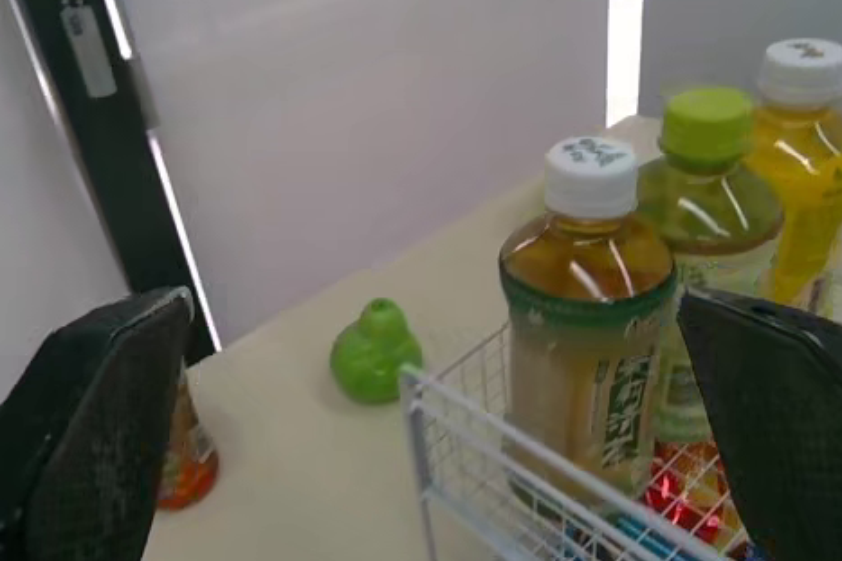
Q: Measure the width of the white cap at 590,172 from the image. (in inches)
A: 1.1 inches
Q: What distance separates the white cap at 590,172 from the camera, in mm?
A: 222 millimeters
